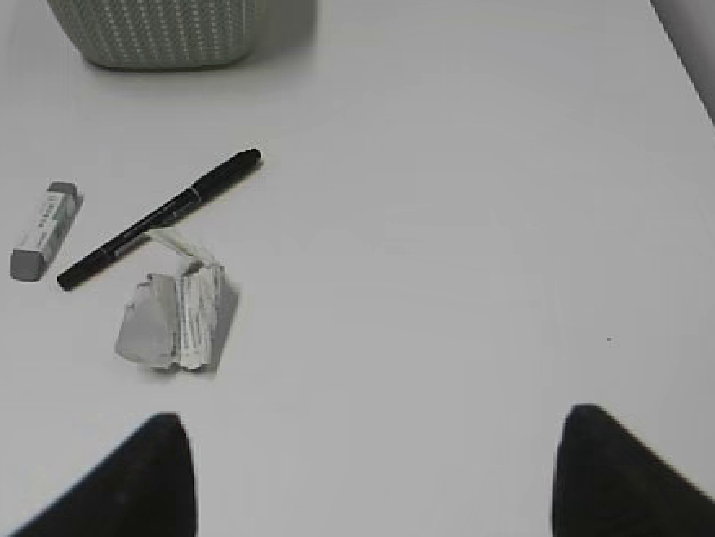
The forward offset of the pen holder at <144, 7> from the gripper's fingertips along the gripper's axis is 41.6 centimeters.
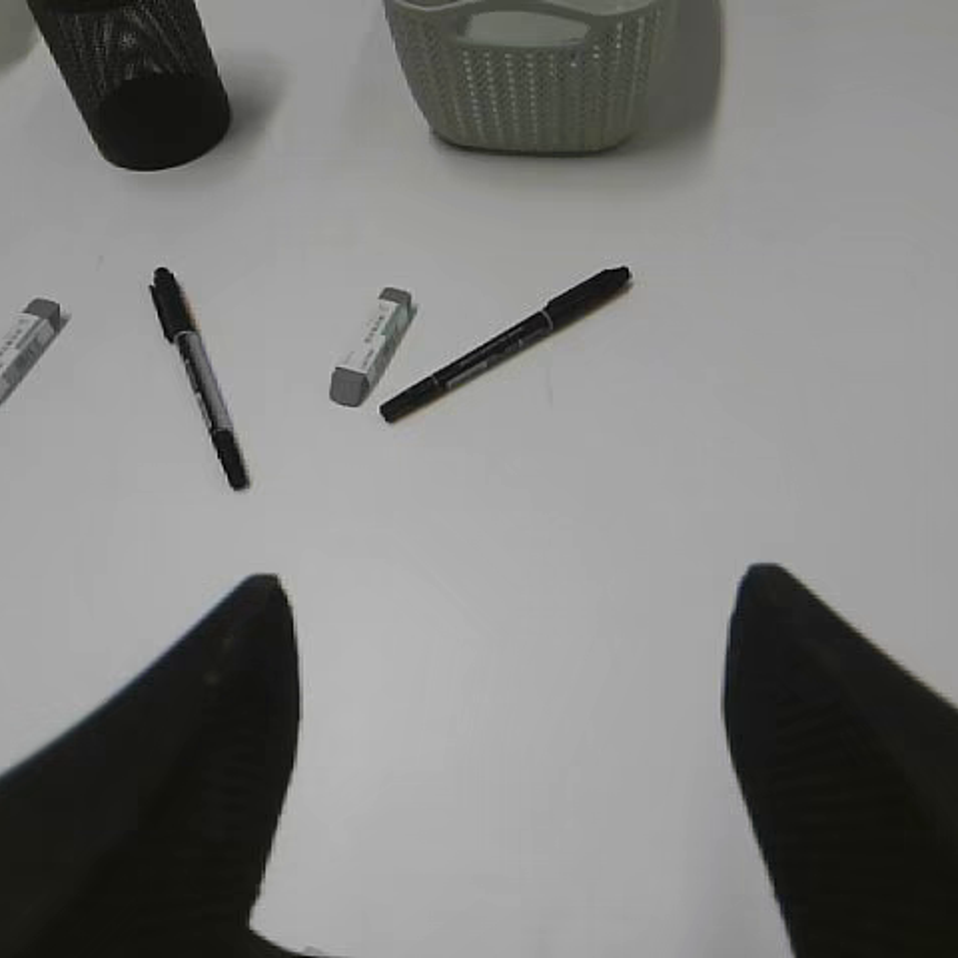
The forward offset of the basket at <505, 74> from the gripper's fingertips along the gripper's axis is 40.7 centimeters.
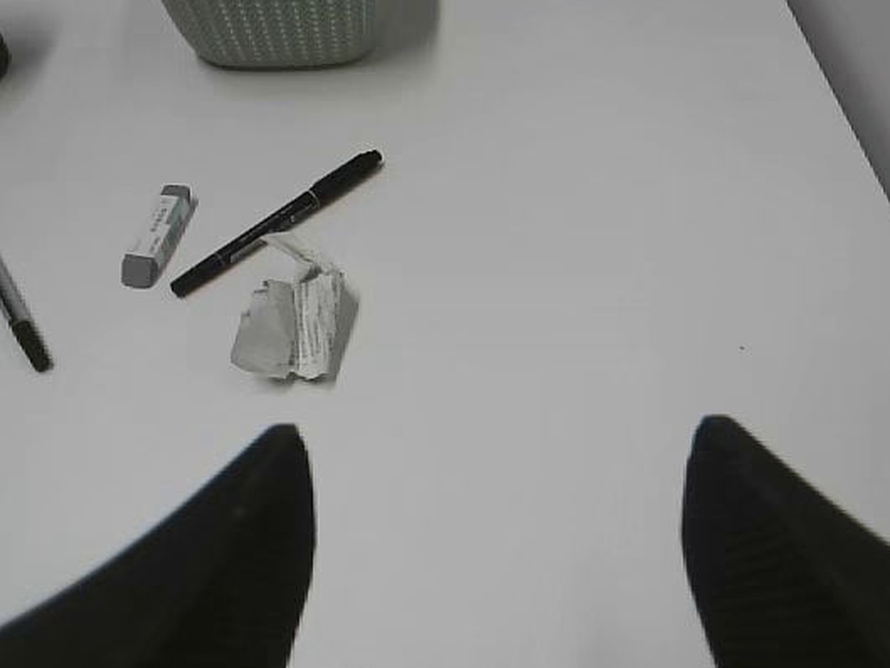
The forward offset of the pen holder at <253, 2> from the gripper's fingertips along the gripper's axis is 41.4 centimeters.
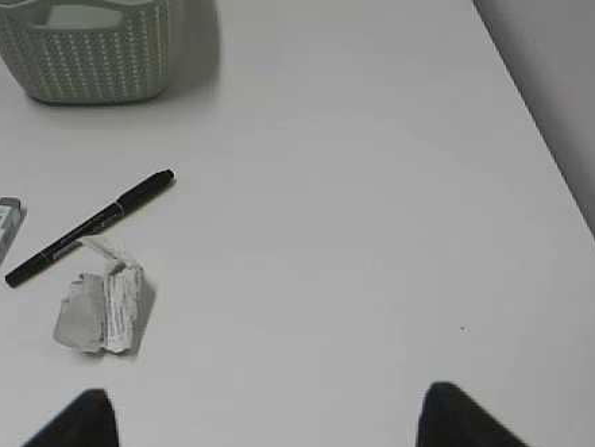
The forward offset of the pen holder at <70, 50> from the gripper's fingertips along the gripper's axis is 41.4 centimeters.
